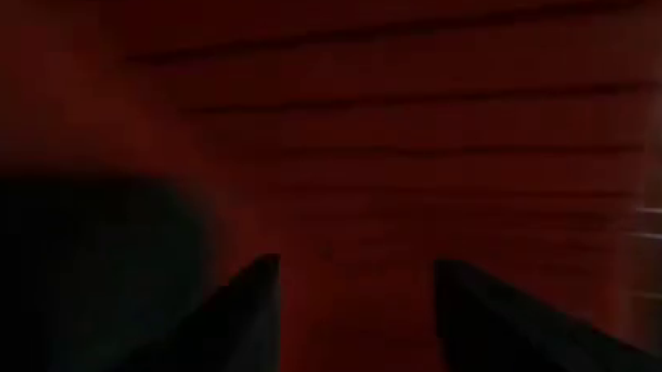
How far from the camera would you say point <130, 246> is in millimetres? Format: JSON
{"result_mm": 204}
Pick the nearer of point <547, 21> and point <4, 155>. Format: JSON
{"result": "point <547, 21>"}
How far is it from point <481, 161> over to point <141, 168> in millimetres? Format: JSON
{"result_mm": 132}
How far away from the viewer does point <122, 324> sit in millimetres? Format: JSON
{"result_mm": 201}
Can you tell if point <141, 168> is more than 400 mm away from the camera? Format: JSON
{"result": false}
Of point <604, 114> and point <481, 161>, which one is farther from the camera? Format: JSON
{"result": "point <481, 161>"}
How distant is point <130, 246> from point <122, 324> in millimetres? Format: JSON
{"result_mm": 31}
